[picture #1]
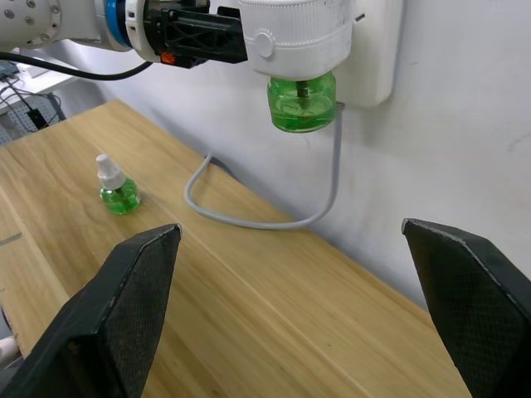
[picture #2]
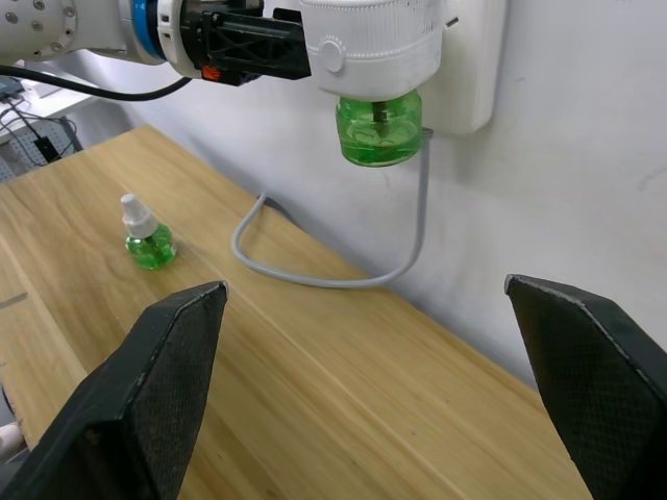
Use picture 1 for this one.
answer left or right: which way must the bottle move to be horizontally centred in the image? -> right
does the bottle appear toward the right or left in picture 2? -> left
